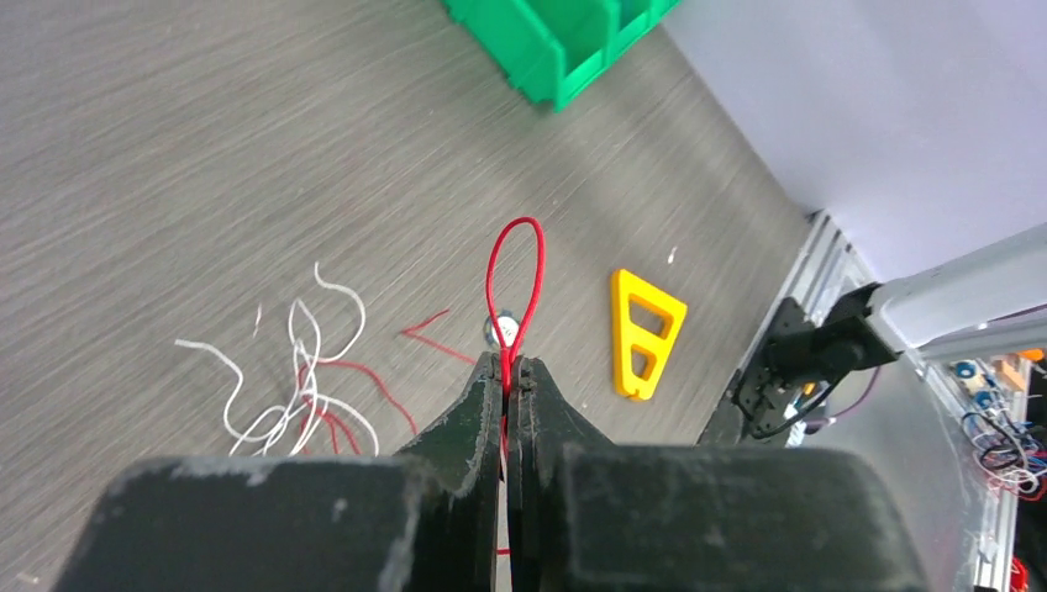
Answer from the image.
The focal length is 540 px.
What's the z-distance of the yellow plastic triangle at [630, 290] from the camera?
Looks like 56.3 cm.
